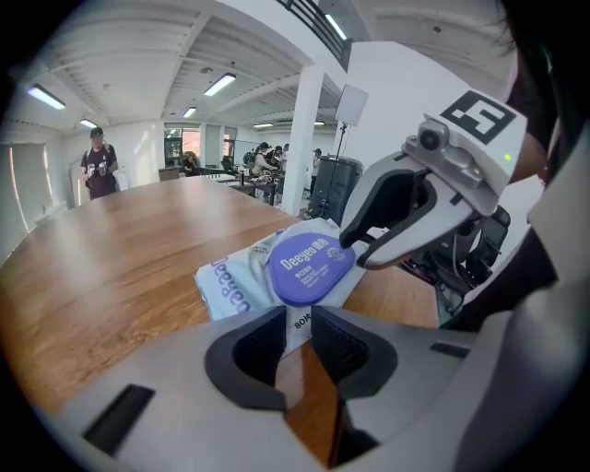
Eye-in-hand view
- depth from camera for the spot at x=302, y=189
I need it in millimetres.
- I'd say 2181 mm.
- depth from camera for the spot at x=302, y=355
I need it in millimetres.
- I'd say 90 mm.
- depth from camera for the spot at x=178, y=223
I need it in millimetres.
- I'd say 219 mm.
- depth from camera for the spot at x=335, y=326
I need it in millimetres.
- I'd say 71 mm.
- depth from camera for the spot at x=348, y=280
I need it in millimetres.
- I'd say 141 mm.
